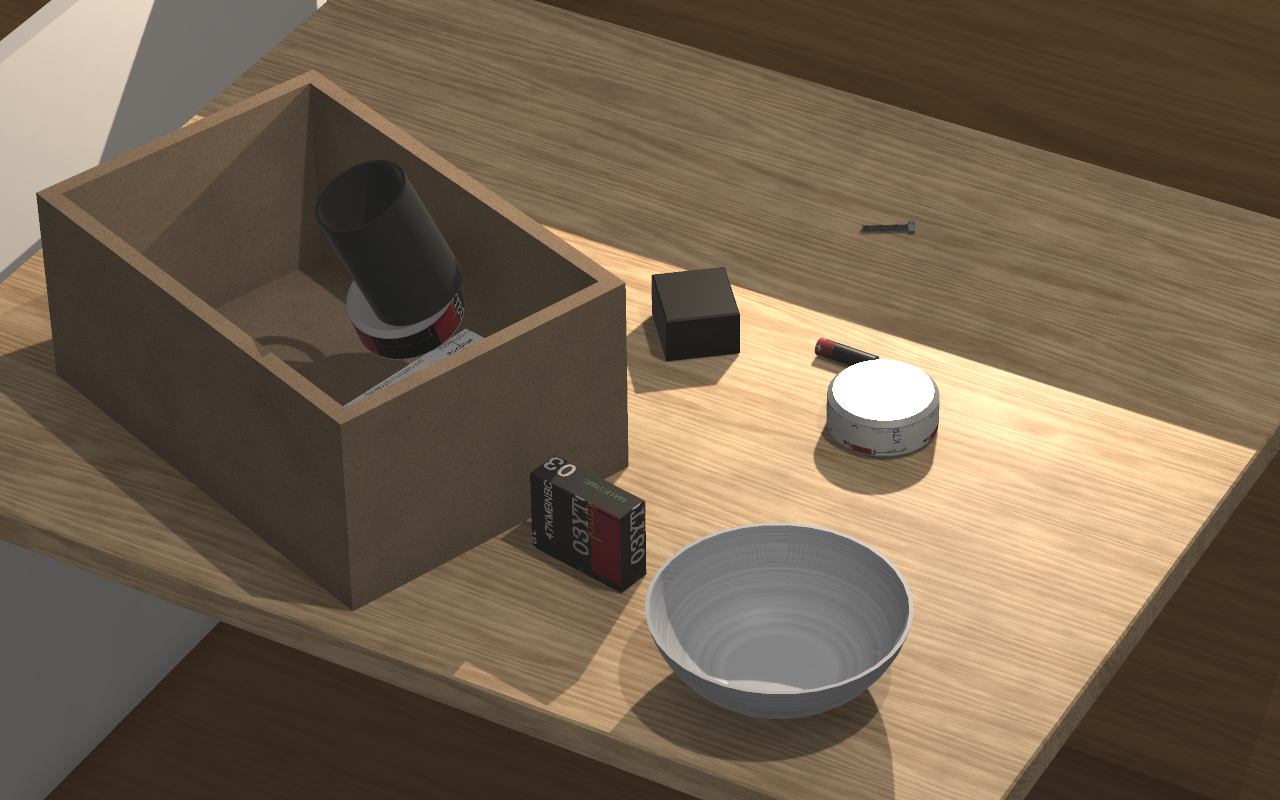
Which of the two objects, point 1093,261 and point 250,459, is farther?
point 1093,261

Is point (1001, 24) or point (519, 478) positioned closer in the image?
point (519, 478)

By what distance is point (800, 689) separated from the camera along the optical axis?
10.265 ft

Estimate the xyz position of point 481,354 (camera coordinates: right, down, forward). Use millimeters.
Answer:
(-113, -32, 3170)

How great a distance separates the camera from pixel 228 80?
3910 millimetres

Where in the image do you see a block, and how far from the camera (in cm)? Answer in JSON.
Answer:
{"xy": [695, 314], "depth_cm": 342.8}

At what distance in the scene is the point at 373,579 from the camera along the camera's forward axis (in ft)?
10.523

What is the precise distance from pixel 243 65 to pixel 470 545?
2.653 feet

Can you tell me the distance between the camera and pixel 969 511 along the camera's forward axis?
329.3cm

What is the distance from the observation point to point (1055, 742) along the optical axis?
3.109 m

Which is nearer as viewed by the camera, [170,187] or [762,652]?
[762,652]

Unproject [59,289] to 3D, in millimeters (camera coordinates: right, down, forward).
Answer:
(-441, -84, 3376)

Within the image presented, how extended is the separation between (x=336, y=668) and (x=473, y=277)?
0.843m

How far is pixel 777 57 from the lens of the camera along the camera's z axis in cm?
376.6

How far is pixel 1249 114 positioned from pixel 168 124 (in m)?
0.941

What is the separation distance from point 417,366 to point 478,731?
2.677 feet

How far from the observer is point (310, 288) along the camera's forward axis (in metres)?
3.524

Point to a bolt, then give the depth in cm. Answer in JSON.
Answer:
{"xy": [891, 227], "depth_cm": 357.7}

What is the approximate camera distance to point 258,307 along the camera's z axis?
11.498ft
